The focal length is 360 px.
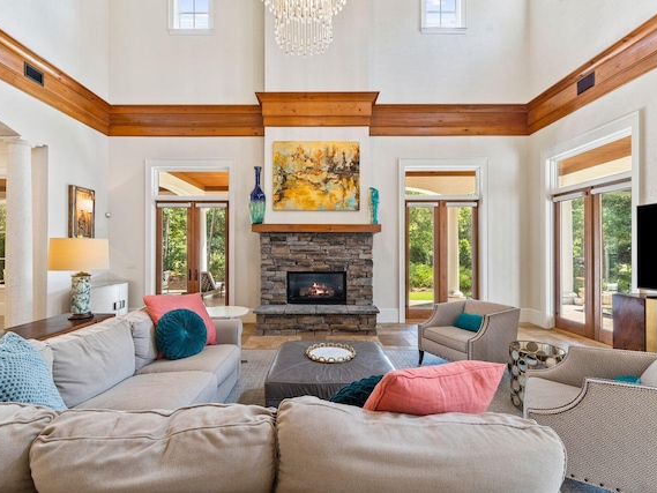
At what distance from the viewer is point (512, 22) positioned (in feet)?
20.4

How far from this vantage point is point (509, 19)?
623cm

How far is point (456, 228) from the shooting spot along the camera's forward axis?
6426mm

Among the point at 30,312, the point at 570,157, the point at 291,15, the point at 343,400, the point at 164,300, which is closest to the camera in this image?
the point at 343,400

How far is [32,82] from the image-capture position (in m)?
4.37

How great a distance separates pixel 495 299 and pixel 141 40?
753 centimetres

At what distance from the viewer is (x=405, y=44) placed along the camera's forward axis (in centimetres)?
623

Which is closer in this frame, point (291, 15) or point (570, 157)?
point (291, 15)

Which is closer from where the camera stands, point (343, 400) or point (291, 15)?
point (343, 400)

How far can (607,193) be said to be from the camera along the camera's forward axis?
4.80m

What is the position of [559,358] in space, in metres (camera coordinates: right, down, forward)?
(1.82, 0.89, 2.89)

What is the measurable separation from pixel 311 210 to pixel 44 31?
4.30 m

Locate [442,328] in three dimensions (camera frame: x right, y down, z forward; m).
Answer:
(1.26, 0.91, 4.00)

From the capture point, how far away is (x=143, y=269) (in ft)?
20.1

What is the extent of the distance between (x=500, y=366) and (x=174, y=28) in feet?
23.5

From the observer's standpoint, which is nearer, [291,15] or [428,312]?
[291,15]

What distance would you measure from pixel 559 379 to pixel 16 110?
19.9ft

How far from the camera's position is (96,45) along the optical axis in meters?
5.72

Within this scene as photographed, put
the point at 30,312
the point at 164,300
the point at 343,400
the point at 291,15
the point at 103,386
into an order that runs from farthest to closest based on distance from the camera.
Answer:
the point at 30,312 > the point at 291,15 > the point at 164,300 > the point at 103,386 > the point at 343,400

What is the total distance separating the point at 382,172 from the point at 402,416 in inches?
218

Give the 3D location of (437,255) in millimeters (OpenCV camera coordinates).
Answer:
(1914, 166, 6407)

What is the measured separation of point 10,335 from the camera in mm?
1702

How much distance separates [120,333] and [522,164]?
21.3 ft
